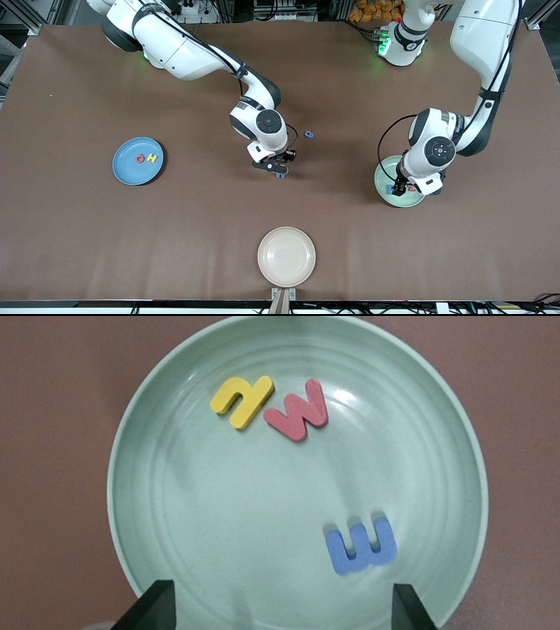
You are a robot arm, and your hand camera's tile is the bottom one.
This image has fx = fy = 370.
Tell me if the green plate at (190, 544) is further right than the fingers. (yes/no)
no
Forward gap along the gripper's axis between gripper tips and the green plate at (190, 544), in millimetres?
Close to 57 millimetres.
